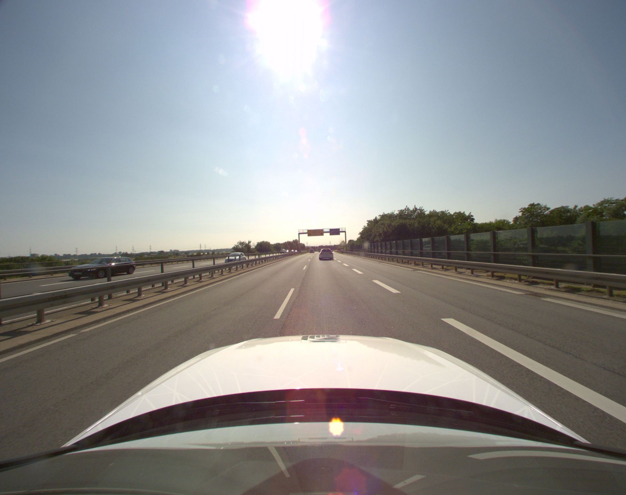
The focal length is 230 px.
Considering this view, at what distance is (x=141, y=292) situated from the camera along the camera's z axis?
27.5 ft

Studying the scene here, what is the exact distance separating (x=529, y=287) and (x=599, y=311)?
2680mm

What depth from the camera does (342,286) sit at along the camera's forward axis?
31.2 feet

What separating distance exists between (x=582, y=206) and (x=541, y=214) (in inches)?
774

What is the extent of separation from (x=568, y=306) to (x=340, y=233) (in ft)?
232

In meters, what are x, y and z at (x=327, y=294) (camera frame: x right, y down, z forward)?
(0.34, 1.59, 7.86)

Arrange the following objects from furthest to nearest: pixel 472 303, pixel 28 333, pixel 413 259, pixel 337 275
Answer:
pixel 413 259 → pixel 337 275 → pixel 472 303 → pixel 28 333

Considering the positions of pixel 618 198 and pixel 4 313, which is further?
pixel 618 198

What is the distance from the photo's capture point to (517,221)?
66850mm

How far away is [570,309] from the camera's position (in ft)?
17.6

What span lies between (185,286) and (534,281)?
1331 cm

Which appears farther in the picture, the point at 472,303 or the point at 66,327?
the point at 472,303

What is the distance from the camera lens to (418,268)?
16060mm

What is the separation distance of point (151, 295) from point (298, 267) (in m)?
12.0

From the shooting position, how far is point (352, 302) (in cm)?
661

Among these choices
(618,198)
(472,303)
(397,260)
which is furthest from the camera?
(618,198)

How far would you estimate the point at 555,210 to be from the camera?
64.7 meters

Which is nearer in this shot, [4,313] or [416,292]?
[4,313]

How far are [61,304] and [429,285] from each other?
10.7 metres

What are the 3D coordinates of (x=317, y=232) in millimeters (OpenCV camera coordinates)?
(44, -4253, 76675)

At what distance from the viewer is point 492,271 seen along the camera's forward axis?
10.1 m

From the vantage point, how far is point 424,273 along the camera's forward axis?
13.1m

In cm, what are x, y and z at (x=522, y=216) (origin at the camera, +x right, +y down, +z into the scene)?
(5703, -810, 6505)
